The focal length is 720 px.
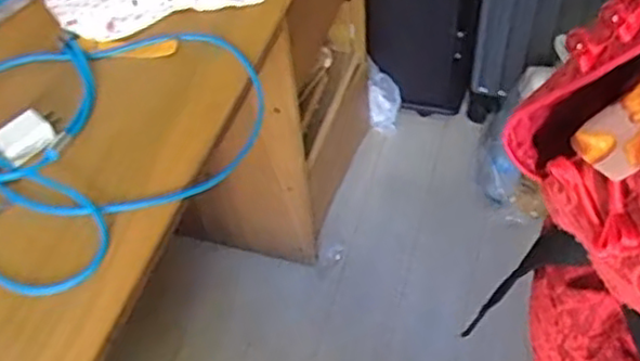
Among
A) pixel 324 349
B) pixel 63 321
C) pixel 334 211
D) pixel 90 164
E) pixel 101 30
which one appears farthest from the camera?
pixel 334 211

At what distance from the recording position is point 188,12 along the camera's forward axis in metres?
0.803

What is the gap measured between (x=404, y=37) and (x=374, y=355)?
0.670 m

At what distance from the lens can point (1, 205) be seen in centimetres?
65.0

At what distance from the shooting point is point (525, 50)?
1.522 meters

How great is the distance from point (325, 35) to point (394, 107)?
1.258 ft

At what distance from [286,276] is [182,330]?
9.20 inches

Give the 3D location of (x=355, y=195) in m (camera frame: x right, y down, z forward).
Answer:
(0.079, 0.034, 1.588)

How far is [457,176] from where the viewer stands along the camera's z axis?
162.8 centimetres

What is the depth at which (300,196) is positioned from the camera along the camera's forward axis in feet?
4.382

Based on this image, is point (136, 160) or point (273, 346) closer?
point (136, 160)

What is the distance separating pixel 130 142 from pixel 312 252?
0.836 metres

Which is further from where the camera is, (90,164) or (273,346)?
(273,346)

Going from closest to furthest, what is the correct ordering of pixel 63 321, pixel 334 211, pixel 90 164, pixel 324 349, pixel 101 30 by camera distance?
pixel 63 321, pixel 90 164, pixel 101 30, pixel 324 349, pixel 334 211

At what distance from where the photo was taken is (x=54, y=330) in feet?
1.917

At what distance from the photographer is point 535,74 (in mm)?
1453

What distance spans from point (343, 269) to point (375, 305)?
0.338 feet

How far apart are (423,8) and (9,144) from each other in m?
1.018

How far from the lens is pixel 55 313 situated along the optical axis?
59.0cm

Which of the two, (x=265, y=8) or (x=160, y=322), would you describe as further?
(x=160, y=322)

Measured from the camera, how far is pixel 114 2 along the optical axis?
0.776 m

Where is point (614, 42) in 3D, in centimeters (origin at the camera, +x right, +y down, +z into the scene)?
(10.1, -4.7, 24.4)

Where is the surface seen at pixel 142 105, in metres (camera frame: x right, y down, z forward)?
(-0.179, -0.076, 0.735)
